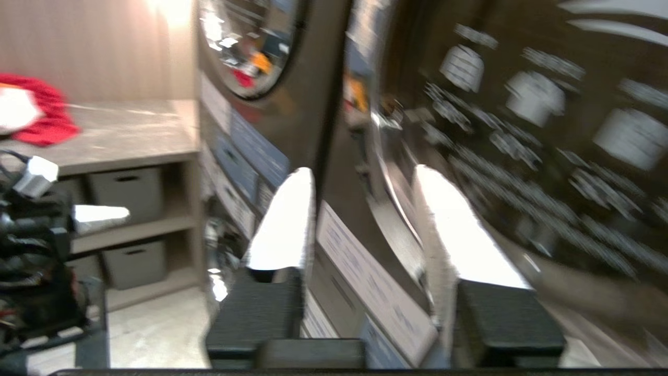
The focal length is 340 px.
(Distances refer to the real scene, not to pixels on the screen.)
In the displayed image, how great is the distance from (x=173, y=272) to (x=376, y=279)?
1646 mm

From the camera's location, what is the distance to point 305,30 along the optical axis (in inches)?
23.25

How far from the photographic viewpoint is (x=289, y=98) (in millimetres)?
655

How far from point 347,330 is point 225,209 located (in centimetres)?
59.2

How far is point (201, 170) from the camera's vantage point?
3.945 feet

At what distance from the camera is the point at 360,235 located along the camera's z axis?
541mm

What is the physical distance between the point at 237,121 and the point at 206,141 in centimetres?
28.9

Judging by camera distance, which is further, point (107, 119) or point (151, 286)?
point (151, 286)

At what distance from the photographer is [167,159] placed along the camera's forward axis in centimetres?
123.3

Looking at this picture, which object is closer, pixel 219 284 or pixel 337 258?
pixel 337 258

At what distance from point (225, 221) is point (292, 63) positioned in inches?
24.51

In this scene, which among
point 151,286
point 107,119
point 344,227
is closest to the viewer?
point 344,227

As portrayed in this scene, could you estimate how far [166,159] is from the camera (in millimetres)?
1231

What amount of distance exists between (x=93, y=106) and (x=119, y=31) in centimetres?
31.8

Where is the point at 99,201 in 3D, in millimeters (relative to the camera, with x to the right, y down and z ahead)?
(-898, 50, 1291)

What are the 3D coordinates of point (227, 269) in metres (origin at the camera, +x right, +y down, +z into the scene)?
(-0.391, 0.294, 1.236)

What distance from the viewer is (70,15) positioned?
1.205m

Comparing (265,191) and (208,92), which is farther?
(208,92)

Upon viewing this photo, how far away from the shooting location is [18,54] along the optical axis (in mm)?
1195

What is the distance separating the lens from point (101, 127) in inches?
49.83

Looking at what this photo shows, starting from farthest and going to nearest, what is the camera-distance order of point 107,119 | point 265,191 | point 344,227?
point 107,119, point 265,191, point 344,227

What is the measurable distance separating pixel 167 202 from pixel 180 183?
0.345ft

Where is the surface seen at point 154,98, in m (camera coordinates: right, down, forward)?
(-0.793, -0.394, 1.489)
